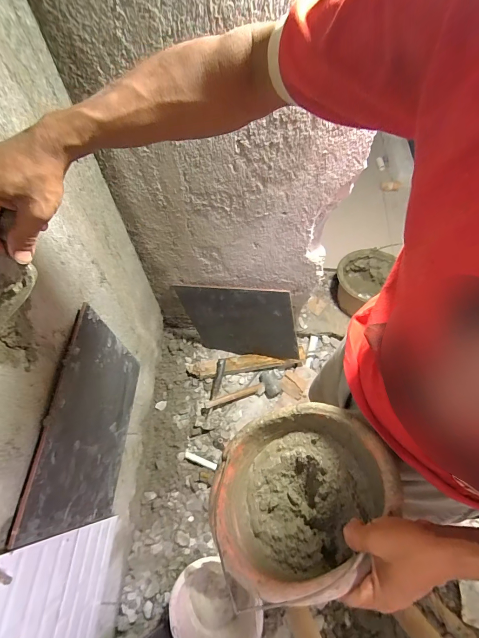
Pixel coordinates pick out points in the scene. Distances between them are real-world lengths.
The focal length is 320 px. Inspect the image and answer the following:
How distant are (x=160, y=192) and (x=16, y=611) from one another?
0.79 metres

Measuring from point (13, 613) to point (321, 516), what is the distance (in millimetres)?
470

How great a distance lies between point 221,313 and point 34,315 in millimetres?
682

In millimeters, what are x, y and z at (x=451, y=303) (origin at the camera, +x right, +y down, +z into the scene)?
(163, -12, 249)

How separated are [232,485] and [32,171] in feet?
1.62

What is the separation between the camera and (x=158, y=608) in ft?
3.38

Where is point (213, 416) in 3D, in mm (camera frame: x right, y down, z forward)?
(-102, 383, 1273)

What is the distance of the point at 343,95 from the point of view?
25.9 cm

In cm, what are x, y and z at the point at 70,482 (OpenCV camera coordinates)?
(-31.9, 31.0, 61.1)

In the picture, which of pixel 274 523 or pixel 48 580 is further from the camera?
pixel 48 580

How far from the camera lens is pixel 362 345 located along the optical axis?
49.2 centimetres

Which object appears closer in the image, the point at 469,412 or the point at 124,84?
the point at 469,412

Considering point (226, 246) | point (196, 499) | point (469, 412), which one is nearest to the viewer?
point (469, 412)

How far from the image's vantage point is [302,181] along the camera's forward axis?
685 millimetres

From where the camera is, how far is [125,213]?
82.0 centimetres

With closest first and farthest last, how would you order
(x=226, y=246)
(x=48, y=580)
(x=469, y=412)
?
(x=469, y=412)
(x=48, y=580)
(x=226, y=246)

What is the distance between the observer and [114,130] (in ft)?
1.06

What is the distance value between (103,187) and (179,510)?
3.448 ft

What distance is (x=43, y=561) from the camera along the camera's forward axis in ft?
1.79

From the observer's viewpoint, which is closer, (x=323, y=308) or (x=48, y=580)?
(x=48, y=580)

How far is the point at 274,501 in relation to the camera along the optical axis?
50.8 cm

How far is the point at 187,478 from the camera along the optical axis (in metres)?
1.18

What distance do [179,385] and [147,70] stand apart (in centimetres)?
118.1
